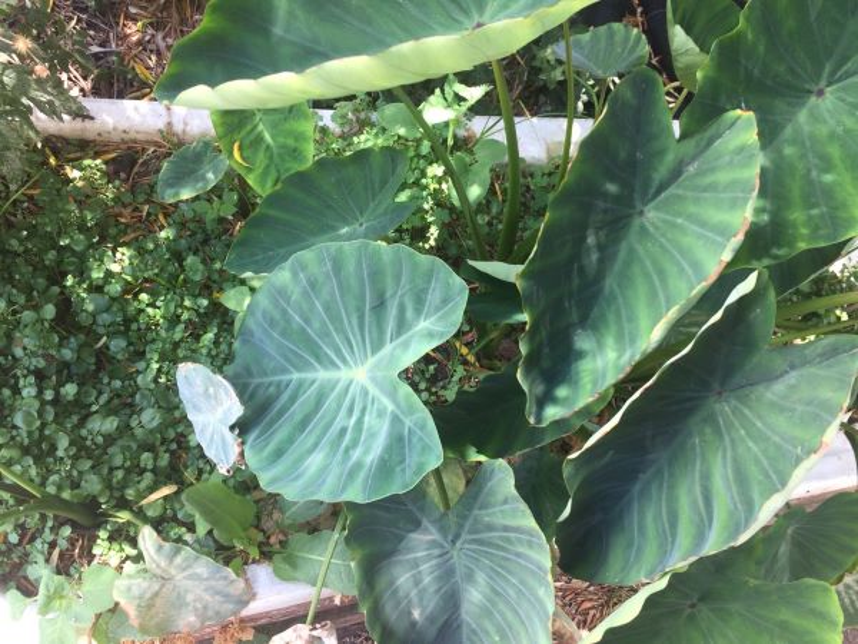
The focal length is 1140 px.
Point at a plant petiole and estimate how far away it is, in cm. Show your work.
Location: (509, 168)
Endpoints: (496, 60), (511, 254)
Apparent size = √((511 − 496)² + (254 − 60)²) = 195 px
True size ≈ 26.2 cm
Distance = focal length × true size / apparent size = 1140 × 26.2 / 195 = 153.2 cm
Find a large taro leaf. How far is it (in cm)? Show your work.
Location: (628, 245)
Endpoints: (534, 420), (728, 113)
Apparent size = √((728 − 534)² + (420 − 113)²) = 363 px
True size ≈ 39.2 cm
Distance = focal length × true size / apparent size = 1140 × 39.2 / 363 = 123.1 cm
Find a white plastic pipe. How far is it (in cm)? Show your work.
Location: (200, 125)
Endpoints: (33, 120), (587, 133)
Apparent size = √((587 − 33)² + (133 − 120)²) = 554 px
True size ≈ 84.8 cm
Distance = focal length × true size / apparent size = 1140 × 84.8 / 554 = 174.5 cm
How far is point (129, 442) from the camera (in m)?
1.613
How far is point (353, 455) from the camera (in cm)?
129.3
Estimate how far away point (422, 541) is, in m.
1.376
